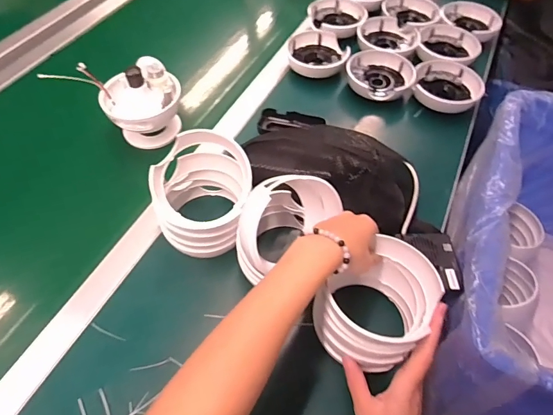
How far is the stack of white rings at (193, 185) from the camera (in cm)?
48.5
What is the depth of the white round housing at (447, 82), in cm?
69.3
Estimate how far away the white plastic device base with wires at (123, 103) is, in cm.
61.2
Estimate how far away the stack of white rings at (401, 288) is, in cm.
42.3
